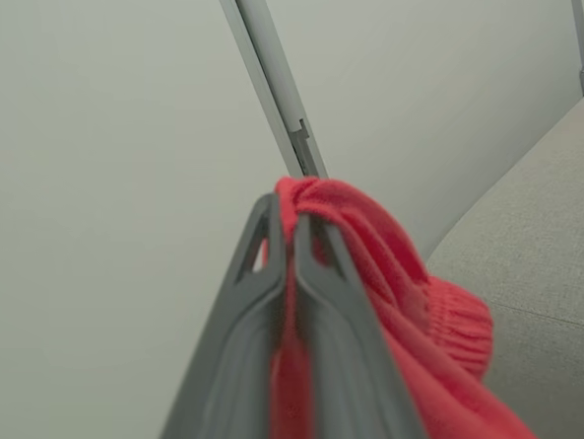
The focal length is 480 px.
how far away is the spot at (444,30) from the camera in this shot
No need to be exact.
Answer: 98 cm.
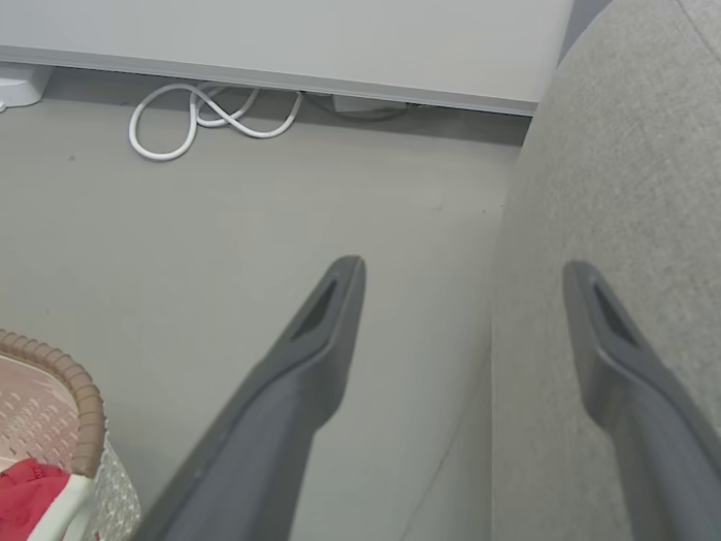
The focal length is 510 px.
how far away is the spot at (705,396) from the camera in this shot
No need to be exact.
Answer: 10 cm.
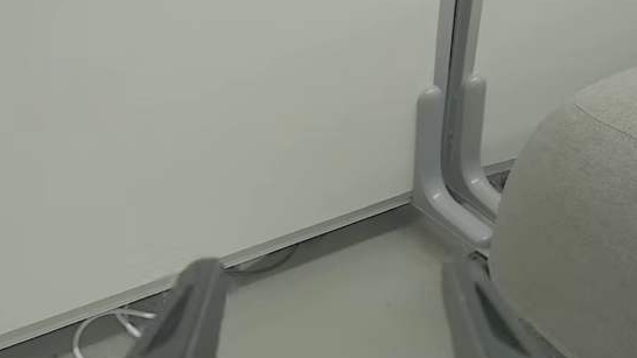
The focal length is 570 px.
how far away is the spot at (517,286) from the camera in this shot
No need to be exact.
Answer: 57 cm.
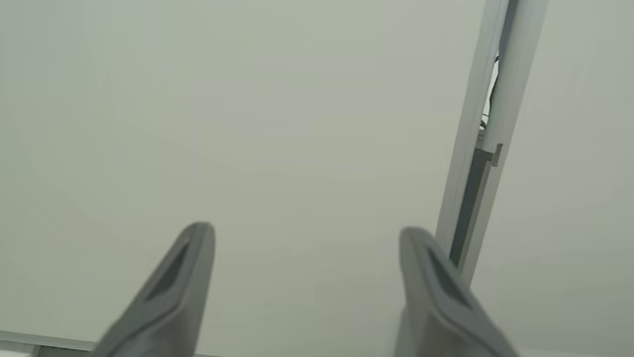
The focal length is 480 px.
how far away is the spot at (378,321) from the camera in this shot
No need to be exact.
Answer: 77 cm.
